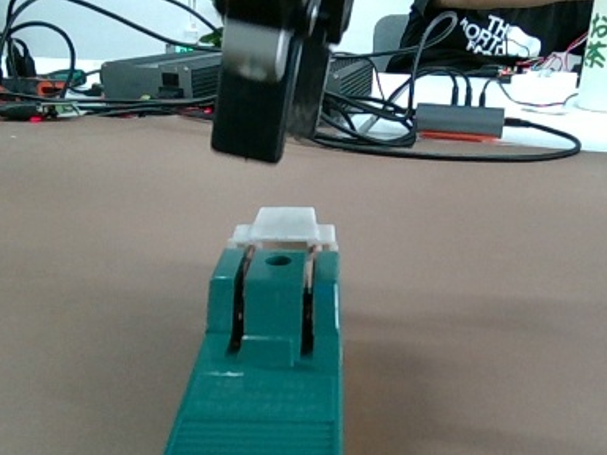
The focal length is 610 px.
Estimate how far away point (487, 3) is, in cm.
150.2
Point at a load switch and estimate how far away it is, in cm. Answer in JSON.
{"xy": [250, 421], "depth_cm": 16.1}
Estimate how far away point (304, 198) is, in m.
0.439
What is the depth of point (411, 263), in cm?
33.6
